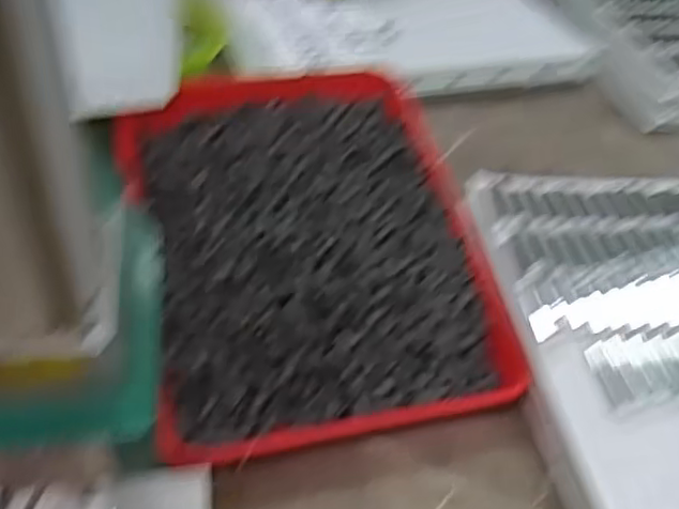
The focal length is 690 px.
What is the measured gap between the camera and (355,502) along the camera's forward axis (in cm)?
50.1

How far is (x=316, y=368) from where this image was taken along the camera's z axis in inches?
21.58

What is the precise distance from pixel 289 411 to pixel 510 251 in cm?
24.2

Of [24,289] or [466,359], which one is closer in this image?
[24,289]

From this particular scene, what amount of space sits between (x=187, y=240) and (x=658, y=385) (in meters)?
0.39

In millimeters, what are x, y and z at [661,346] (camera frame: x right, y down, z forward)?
(258, 74, 551)

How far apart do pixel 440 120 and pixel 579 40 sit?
0.31 m

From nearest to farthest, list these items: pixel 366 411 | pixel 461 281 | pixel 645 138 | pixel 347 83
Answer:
pixel 366 411
pixel 461 281
pixel 347 83
pixel 645 138

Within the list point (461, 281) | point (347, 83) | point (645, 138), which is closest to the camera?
point (461, 281)

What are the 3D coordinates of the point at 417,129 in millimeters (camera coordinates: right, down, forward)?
(79, -127, 704)

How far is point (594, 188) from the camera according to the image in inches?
27.73

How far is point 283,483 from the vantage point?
1.652 feet

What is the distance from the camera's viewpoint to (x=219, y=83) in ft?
2.51

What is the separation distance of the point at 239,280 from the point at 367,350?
0.391 ft

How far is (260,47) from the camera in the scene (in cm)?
90.9

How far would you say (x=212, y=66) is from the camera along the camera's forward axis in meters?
0.89

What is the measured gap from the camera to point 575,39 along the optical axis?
41.42 inches

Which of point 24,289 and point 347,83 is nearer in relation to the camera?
point 24,289

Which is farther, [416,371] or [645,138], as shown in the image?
[645,138]

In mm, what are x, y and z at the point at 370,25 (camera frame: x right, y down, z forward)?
(42, -317, 958)

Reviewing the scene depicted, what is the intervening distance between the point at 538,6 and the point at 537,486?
837mm

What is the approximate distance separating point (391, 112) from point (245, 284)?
261 mm

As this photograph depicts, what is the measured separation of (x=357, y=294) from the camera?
1.839 ft
